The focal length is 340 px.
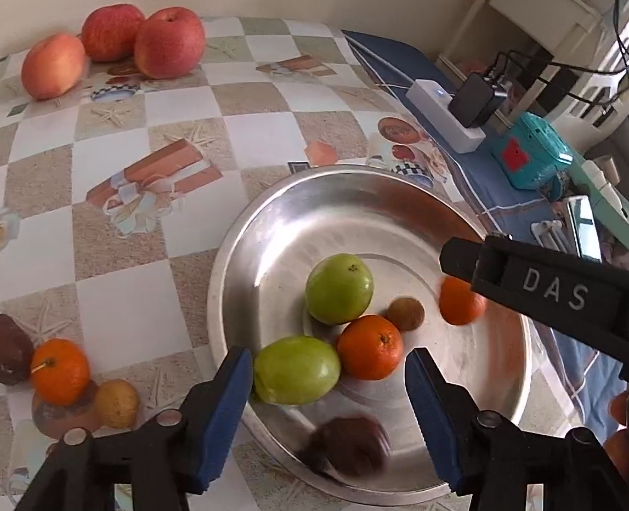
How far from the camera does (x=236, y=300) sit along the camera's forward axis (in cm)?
17.9

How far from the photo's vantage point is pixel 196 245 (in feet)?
0.679

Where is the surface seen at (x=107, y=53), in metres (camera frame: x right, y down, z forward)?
(-0.219, -0.214, 0.258)

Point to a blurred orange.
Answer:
(460, 301)

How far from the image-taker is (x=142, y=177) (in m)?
0.214

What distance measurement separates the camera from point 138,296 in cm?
18.0

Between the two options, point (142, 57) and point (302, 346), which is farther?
point (142, 57)

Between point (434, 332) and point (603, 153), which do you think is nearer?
point (434, 332)

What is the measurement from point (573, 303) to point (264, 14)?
1.674ft

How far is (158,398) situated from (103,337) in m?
0.048

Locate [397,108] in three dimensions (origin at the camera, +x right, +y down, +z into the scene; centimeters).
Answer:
(9.2, -16.6, 34.4)

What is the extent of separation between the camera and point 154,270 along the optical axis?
190mm

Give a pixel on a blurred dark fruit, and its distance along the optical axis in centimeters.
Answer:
[347,446], 15.9 centimeters

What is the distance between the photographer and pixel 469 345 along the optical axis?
0.230m

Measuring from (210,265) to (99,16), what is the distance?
0.300m

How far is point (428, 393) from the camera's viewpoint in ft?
0.287

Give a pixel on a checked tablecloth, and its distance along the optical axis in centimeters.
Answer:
(128,284), 18.1 centimeters

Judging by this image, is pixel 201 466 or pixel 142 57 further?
pixel 142 57

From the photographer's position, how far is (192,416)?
0.250ft

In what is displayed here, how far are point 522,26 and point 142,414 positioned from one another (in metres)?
0.673

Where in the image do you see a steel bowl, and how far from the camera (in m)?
(243, 251), 0.189 m
